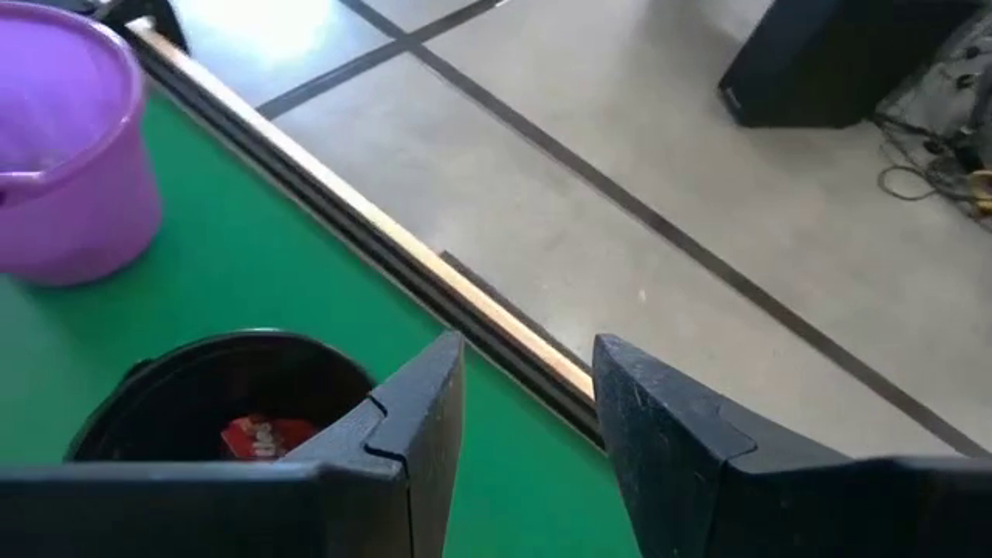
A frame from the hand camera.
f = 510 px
> The red candy wrapper at pixel (259, 439): nearer than 20 centimetres to the end effector's fingertips?
No
